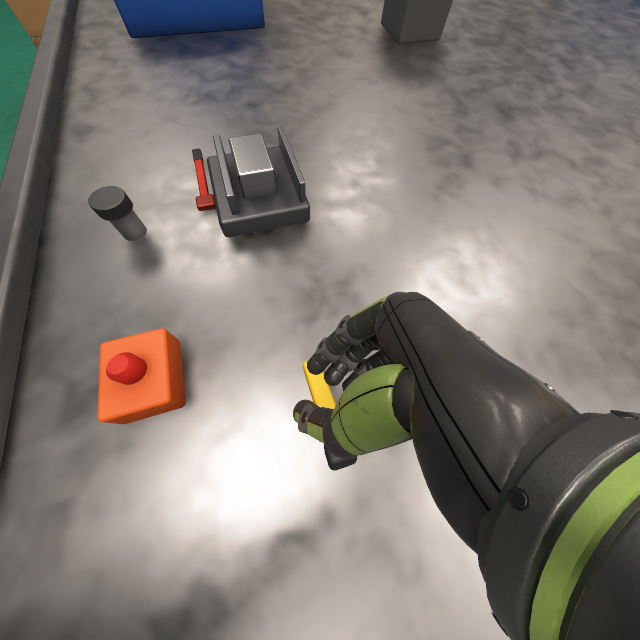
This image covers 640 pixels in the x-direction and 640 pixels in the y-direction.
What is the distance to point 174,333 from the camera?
395 mm

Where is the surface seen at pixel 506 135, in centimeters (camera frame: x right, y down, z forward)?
(45.1, -44.6, 64.1)

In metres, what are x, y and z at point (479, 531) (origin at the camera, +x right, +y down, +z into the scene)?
(0.036, 0.048, 0.060)

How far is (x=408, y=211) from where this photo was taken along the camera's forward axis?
0.520 m

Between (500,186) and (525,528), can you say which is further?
(500,186)

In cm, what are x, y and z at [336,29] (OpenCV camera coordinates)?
(5.3, -93.4, 85.2)

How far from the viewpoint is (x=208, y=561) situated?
0.940 feet

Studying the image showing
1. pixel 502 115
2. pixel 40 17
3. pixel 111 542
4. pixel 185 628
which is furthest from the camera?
pixel 40 17

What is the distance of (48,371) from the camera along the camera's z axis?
1.196 ft

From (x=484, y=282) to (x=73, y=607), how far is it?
66.6cm

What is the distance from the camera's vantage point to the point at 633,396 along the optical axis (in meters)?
0.381

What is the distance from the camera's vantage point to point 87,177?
0.526m

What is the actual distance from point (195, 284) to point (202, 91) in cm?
58.1

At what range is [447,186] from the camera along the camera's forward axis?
555 millimetres

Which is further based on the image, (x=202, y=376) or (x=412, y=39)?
(x=412, y=39)

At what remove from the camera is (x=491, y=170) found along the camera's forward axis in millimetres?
583

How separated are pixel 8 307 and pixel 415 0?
118.5cm

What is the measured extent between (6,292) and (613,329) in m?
0.917

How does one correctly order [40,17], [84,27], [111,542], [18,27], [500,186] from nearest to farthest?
1. [111,542]
2. [500,186]
3. [84,27]
4. [40,17]
5. [18,27]

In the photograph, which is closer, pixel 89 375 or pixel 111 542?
pixel 111 542

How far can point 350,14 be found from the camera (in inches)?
35.65

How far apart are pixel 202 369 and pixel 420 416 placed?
35.6 centimetres

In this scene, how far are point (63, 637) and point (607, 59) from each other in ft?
5.633
